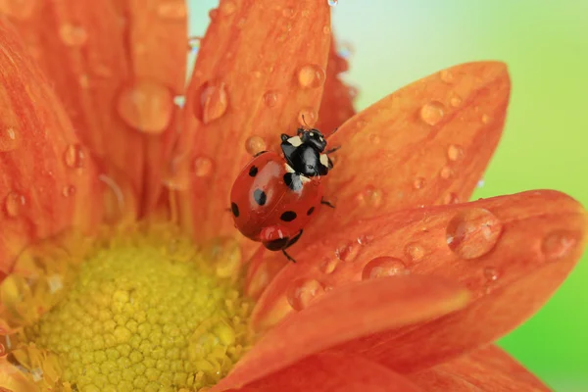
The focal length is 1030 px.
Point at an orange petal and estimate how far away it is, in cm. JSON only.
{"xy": [452, 253], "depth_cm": 5.1}
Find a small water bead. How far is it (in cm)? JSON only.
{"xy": [146, 106], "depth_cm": 6.5}
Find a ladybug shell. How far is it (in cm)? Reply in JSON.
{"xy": [272, 197], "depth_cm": 5.5}
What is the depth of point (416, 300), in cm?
4.1
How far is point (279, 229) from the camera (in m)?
0.06
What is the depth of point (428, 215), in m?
0.05
